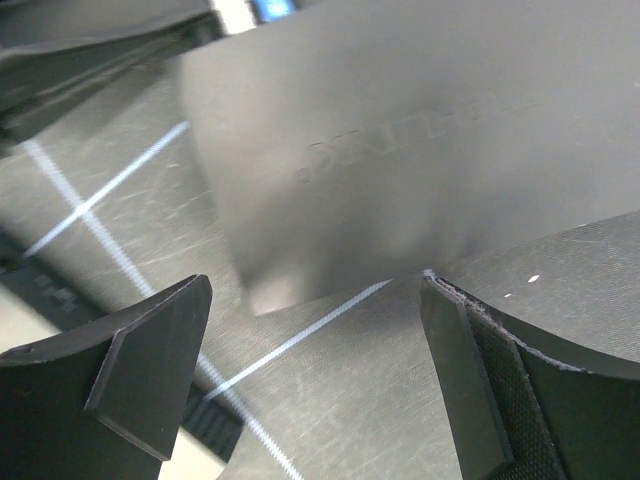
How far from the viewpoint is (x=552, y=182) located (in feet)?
0.451

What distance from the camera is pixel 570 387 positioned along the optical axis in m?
0.062

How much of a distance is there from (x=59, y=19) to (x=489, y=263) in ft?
0.567

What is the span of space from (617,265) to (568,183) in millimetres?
53

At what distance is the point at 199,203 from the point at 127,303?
0.060 meters

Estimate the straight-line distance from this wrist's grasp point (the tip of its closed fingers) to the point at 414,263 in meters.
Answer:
0.043

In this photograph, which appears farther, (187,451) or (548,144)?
(187,451)

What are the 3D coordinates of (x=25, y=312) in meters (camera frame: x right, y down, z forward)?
(-0.122, 0.030, 0.160)

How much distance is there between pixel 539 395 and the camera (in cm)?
7.1

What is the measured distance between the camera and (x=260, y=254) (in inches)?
6.71

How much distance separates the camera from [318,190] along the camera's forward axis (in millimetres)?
156

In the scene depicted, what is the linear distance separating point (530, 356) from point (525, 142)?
0.088m

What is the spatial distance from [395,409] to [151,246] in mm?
134

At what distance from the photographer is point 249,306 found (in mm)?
177

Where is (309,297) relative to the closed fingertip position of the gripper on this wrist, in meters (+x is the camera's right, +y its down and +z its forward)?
(-0.003, 0.008, 0.024)

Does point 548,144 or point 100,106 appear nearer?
point 548,144

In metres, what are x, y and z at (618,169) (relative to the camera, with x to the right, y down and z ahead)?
(0.104, -0.024, 0.135)

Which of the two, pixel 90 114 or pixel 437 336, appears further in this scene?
pixel 90 114

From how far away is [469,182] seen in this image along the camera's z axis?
0.467 ft

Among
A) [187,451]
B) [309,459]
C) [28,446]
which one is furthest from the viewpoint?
[309,459]

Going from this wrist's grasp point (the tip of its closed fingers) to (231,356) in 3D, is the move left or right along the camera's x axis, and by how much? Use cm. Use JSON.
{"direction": "left", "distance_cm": 3.9}

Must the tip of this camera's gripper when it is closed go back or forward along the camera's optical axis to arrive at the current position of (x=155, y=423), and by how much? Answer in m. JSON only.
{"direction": "back", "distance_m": 0.046}

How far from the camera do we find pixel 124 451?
8.8 cm

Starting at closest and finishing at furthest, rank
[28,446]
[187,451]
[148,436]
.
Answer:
1. [28,446]
2. [148,436]
3. [187,451]

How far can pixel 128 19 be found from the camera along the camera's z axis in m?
0.124

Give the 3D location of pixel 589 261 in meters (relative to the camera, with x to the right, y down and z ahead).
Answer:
(0.112, 0.009, 0.162)

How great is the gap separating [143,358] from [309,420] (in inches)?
4.38
